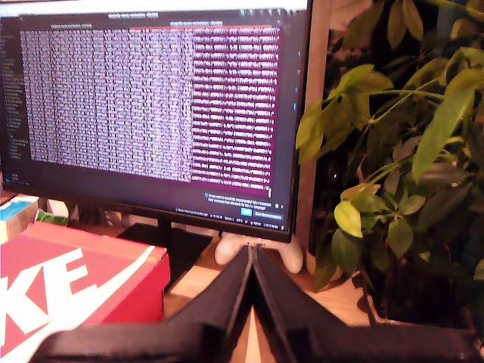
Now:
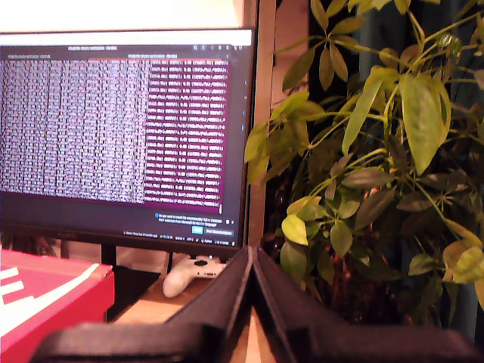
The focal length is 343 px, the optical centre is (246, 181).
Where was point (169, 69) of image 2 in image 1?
[213, 38]
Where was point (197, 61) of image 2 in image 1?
[244, 29]
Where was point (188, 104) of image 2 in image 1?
[235, 79]
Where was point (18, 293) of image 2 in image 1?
[83, 281]
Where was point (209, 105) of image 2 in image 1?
[257, 80]
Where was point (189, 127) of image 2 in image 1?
[236, 105]
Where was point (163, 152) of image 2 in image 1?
[210, 131]
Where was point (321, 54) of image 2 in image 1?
[390, 8]
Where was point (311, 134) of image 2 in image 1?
[373, 108]
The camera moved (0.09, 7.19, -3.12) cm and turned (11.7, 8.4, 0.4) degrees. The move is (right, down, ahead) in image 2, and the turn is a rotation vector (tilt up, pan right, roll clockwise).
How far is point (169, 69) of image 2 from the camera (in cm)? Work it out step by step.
Same point in image 1: (213, 38)
Lens distortion: small
Corrected for the turn = (213, 38) rotated by (-11.7, -8.4, -0.4) degrees = (164, 113)
Shift in y = 113 - 69 = 44 px
Pixels from centre = 113 - 181 = -68 px
Depth = (focal length * move down - pixels from centre * move ahead) / shift = (343 * 7.19 - (-68) * (-3.12)) / 44 = (2466.17 - 212.16) / 44 = 2254.01 / 44 = 51.2 cm
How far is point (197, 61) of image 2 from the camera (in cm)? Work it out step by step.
Same point in image 1: (244, 29)
Lens distortion: small
Corrected for the turn = (244, 29) rotated by (-11.7, -8.4, -0.4) degrees = (194, 106)
Shift in y = 106 - 61 = 45 px
Pixels from centre = 106 - 181 = -75 px
Depth = (focal length * move down - pixels from centre * move ahead) / shift = (343 * 7.19 - (-75) * (-3.12)) / 45 = (2466.17 - 234) / 45 = 2232.17 / 45 = 49.6 cm
